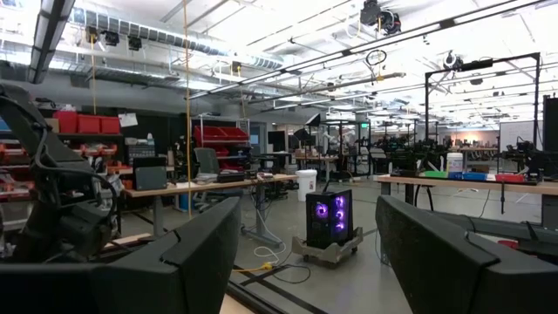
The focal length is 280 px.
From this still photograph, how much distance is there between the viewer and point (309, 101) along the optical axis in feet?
16.180

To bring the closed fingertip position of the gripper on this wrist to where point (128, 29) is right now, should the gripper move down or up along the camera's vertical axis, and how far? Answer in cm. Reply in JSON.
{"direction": "up", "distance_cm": 146.5}

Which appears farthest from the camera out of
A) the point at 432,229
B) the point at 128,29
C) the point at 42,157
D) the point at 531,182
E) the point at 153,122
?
the point at 153,122

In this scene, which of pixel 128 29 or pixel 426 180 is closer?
pixel 426 180

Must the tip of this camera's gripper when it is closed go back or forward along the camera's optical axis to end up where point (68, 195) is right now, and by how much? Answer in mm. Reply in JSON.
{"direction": "forward", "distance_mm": 374}

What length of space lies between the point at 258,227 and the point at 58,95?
11.619 ft

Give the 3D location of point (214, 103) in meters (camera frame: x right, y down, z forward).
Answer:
(-1.132, -0.955, 4.908)

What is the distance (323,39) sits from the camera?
396.6 centimetres

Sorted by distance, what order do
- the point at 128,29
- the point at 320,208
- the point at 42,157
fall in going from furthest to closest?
the point at 128,29, the point at 320,208, the point at 42,157

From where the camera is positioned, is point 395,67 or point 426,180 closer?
point 426,180

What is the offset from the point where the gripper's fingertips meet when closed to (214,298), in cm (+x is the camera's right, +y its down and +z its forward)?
(-2.9, 2.0, -3.2)

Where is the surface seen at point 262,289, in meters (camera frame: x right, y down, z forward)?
(-0.116, 0.895, 1.918)

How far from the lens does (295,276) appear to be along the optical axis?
2.095 m

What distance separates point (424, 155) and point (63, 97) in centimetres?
473.4

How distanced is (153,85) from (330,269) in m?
3.958

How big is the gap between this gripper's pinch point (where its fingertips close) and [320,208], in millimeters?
2367

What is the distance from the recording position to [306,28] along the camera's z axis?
3.669 metres

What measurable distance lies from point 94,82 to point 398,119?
15.795 ft

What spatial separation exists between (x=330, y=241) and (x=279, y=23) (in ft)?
8.909

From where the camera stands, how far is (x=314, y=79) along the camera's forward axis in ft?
15.965

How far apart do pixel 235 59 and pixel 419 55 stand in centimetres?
269.6

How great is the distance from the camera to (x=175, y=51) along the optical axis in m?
4.122

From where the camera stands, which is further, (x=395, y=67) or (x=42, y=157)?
(x=395, y=67)

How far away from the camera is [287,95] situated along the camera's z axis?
191.14 inches

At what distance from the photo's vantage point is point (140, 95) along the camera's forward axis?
4.494m

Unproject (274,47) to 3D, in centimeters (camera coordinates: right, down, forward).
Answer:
(-8.6, -166.6, 423.5)

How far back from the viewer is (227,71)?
15.265ft
